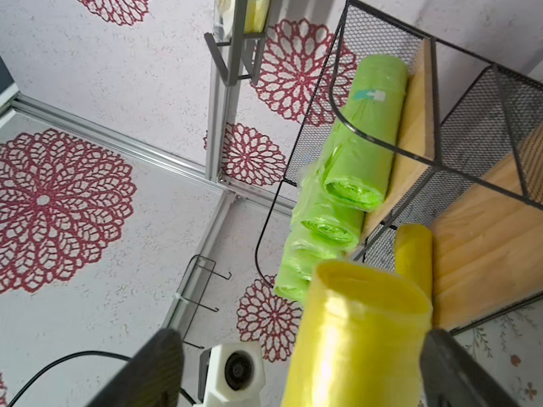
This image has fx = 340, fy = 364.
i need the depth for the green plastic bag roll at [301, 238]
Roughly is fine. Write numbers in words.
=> Fourteen inches.
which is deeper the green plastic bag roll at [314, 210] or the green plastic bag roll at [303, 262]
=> The green plastic bag roll at [303, 262].
